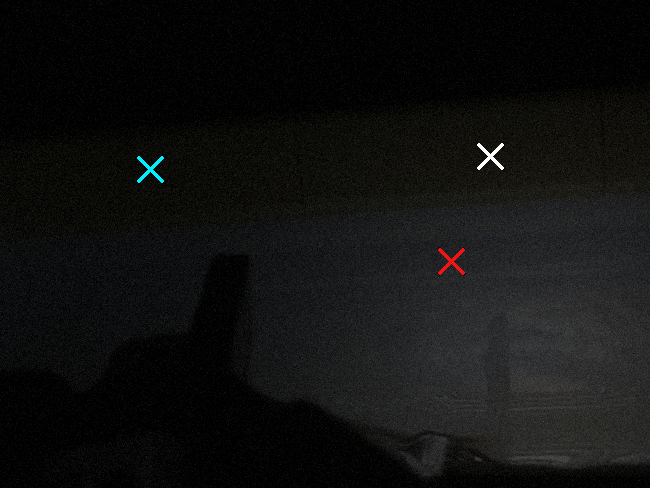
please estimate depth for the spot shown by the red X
The camera is 0.603m from the spot shown by the red X.

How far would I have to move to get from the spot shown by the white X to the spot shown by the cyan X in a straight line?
About 0.176m.

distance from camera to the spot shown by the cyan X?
The depth is 0.430m.

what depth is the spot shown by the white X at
Close to 0.414m.

